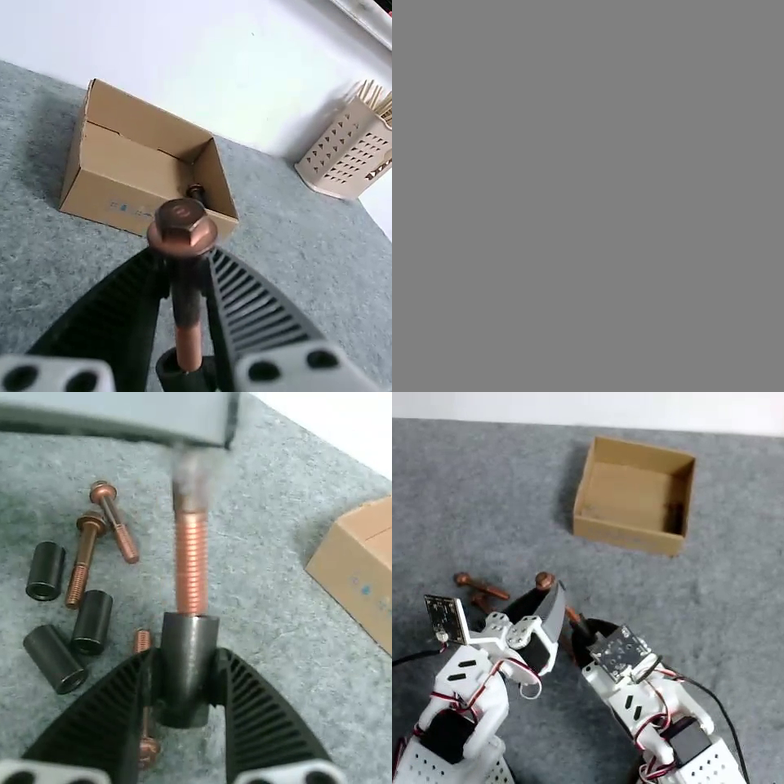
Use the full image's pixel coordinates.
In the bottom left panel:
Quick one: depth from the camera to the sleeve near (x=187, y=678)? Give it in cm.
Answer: Around 11.8 cm
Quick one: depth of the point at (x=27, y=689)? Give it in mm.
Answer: Around 185 mm
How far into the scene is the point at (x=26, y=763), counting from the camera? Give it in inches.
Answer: Around 2.9 in
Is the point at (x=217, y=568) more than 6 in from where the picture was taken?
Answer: Yes
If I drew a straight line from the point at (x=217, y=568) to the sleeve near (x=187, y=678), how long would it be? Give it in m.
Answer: Around 0.155 m
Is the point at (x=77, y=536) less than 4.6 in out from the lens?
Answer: No
